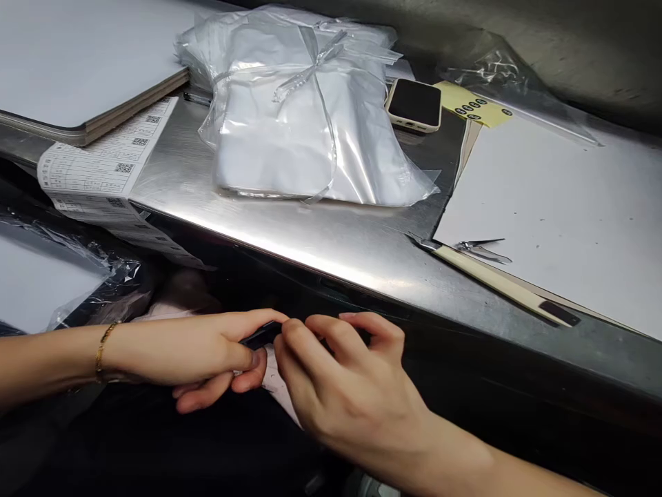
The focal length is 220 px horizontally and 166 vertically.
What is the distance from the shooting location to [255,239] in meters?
0.181

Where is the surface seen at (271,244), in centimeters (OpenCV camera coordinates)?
(-4.9, -0.4, 18.6)

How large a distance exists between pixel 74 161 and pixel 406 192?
0.325 m

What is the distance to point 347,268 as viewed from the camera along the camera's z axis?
0.210 m

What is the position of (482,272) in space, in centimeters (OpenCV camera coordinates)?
(12.5, 2.8, 26.3)

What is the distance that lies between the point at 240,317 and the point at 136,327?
0.061m

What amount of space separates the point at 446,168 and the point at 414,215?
0.377 ft

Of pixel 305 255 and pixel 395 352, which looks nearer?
pixel 395 352

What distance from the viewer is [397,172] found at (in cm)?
26.8

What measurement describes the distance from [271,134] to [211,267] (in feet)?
1.445

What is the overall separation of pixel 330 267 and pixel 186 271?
1.334 ft

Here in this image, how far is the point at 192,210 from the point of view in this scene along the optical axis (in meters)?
0.167

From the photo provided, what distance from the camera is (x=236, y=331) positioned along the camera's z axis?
12.2 centimetres

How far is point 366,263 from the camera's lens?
221mm

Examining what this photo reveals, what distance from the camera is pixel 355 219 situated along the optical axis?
0.786 ft

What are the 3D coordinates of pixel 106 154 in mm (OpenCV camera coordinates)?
(-206, -122, 145)

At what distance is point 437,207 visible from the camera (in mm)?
293

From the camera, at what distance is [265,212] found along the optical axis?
7.90 inches

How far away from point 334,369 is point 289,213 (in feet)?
0.524

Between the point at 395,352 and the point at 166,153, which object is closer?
the point at 395,352
